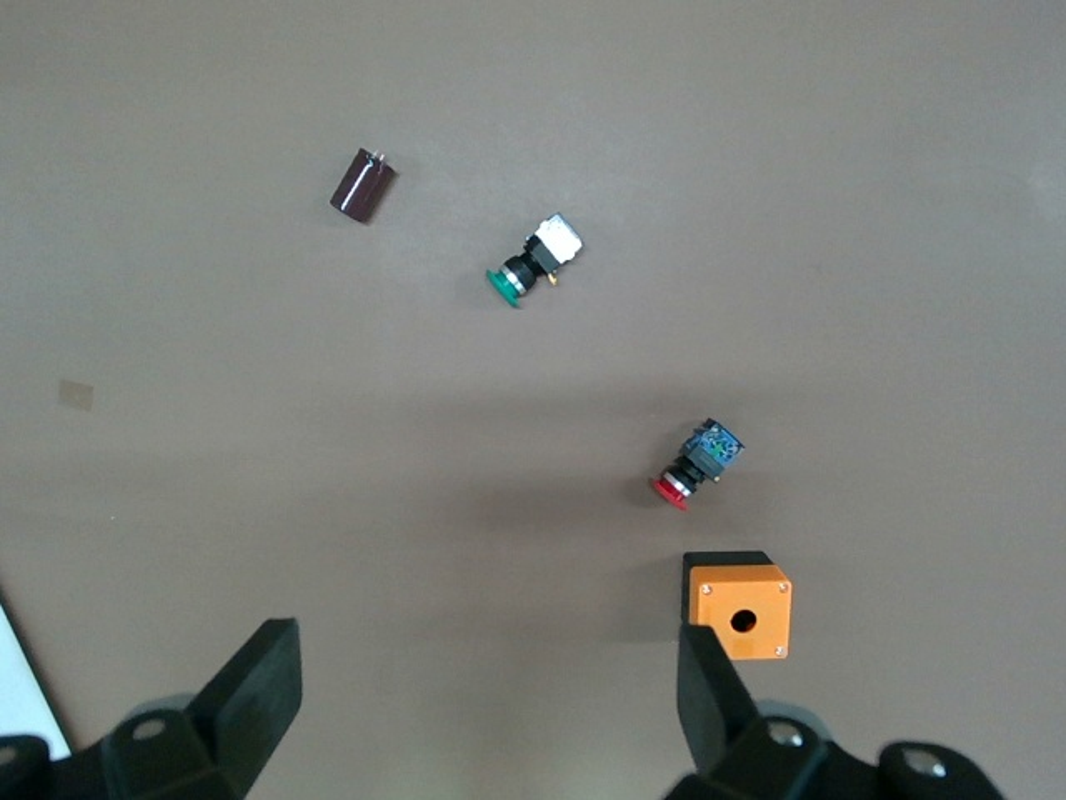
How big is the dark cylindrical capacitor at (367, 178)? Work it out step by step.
True size: about 5.4 cm
Edge pixels: (346, 215), (380, 156)
Apparent size = sqrt((380 - 346)^2 + (215 - 156)^2) = 68 px
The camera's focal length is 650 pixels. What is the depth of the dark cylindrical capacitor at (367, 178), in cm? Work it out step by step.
Distance = focal length * true size / apparent size = 650 * 5.4 / 68 = 51.6 cm
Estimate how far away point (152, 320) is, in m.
0.554
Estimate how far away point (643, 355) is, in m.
0.558
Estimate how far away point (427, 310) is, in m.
0.552
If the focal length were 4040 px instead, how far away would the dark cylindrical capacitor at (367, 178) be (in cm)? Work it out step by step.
Distance = focal length * true size / apparent size = 4040 * 5.4 / 68 = 320.8 cm
